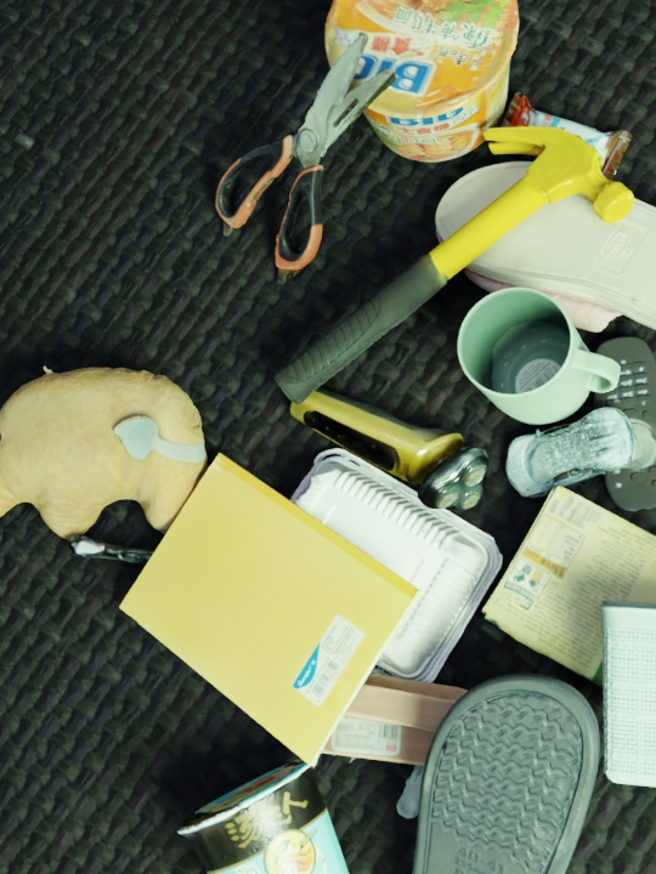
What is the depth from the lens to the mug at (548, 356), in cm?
82.7
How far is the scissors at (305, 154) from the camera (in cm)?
88.2
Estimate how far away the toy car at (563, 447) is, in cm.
84.5
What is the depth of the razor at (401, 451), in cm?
87.1
